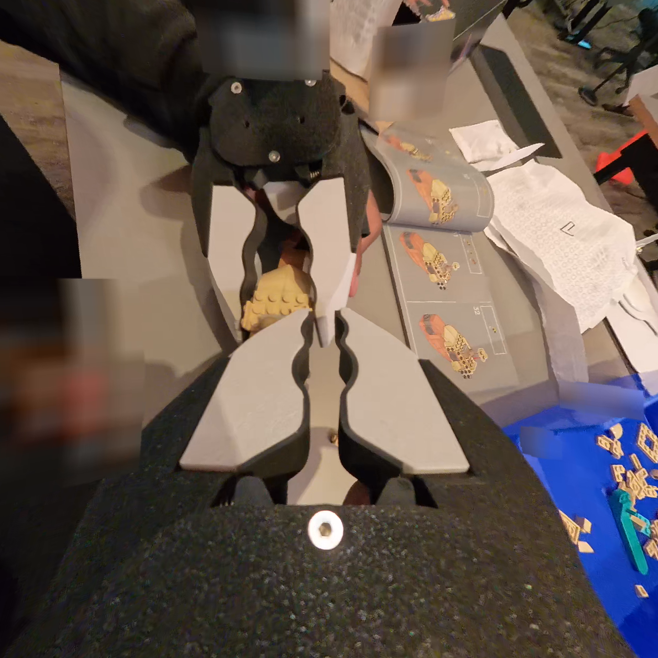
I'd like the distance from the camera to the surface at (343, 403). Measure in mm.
79 mm

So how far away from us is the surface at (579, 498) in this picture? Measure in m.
0.28 m

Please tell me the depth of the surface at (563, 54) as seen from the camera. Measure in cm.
318 cm

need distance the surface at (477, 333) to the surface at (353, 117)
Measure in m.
0.24 m

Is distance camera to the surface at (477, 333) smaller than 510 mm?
yes

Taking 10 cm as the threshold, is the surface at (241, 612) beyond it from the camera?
no

